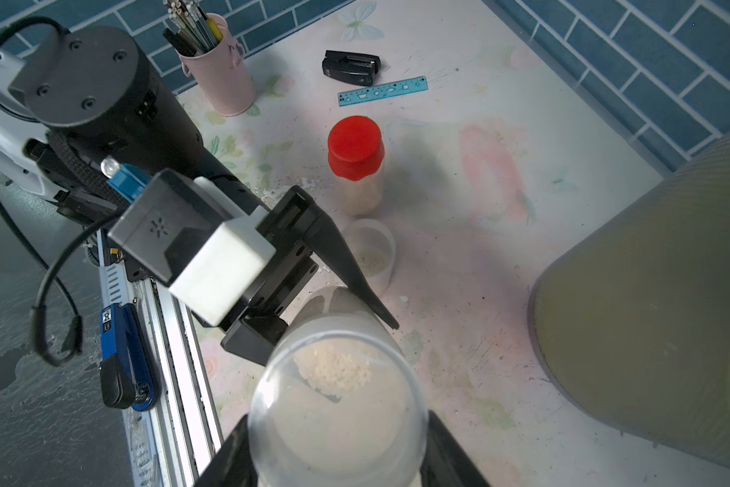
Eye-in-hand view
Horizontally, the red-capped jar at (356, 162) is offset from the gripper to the right.
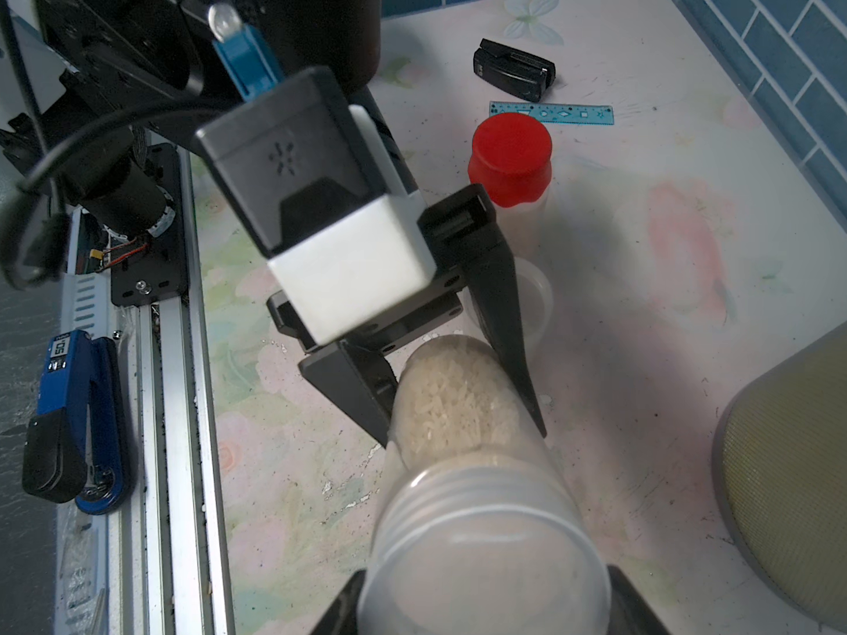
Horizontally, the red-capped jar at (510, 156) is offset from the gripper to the right.
